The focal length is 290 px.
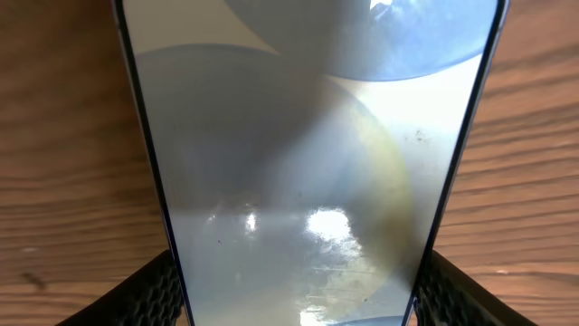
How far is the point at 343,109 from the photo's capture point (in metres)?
0.067

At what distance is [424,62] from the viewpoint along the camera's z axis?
0.205ft

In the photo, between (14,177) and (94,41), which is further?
(14,177)

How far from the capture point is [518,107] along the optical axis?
0.280ft

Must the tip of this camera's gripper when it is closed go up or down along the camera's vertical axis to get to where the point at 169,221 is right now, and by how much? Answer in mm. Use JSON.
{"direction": "up", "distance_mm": 18}

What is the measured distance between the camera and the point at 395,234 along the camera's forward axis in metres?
0.082

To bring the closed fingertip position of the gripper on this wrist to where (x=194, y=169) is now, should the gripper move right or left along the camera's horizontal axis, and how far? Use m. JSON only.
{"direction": "left", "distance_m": 0.023}

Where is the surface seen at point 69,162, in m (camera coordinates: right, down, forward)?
(-0.071, 0.000, 0.094)

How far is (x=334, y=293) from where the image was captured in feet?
0.303

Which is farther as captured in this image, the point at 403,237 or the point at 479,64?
the point at 403,237

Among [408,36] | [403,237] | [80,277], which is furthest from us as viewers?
[80,277]

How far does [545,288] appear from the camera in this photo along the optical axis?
126 mm

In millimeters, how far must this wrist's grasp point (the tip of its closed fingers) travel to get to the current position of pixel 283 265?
9

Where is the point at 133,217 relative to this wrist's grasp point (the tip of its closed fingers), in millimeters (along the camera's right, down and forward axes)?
(-55, -14, 10)

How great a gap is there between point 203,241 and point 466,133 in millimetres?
74

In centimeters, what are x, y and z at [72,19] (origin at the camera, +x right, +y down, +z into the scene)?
(-5.5, -3.6, 7.3)

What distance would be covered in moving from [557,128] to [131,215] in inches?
5.60

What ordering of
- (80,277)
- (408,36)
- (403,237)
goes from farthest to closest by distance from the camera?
1. (80,277)
2. (403,237)
3. (408,36)

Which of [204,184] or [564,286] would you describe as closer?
[204,184]

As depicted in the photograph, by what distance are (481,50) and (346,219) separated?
5.0 centimetres

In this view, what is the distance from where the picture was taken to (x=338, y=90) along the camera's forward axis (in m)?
0.065

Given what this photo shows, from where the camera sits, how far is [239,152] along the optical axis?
0.234 ft

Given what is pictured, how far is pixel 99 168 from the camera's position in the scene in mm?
95

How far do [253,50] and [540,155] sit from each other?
9.6cm

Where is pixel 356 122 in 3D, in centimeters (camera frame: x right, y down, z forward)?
(1.5, -0.9, 6.8)

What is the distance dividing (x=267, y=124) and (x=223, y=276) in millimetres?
50

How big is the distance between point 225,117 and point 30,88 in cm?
6.1
